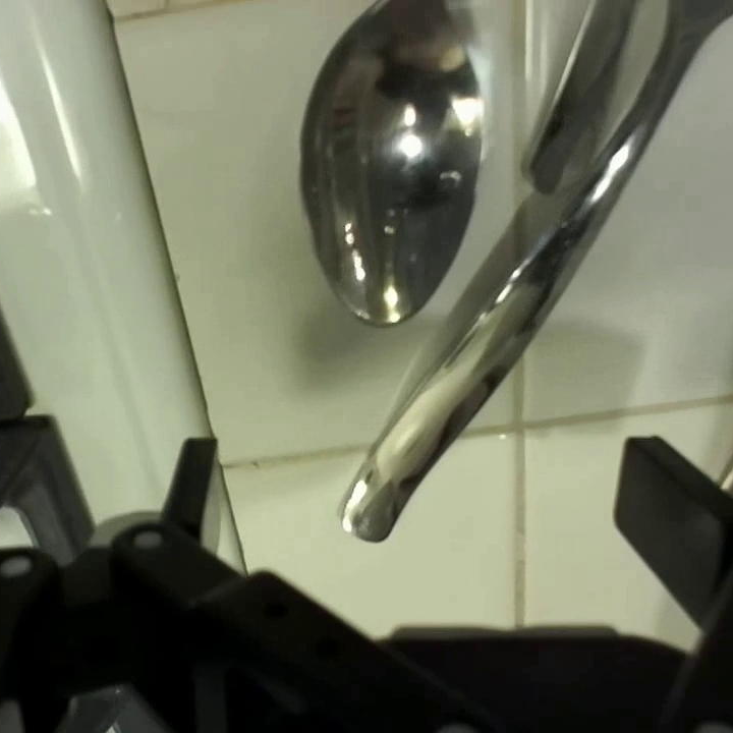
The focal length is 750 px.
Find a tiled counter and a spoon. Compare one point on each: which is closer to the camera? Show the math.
Tiled counter: pixel (289, 407), depth ≈ 19.4 cm
Spoon: pixel (391, 174), depth ≈ 13.9 cm
Comparison: 13.9 < 19.4
Closer to the camera: spoon
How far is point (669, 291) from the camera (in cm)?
17.6
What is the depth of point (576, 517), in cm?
21.3
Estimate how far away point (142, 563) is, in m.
0.109
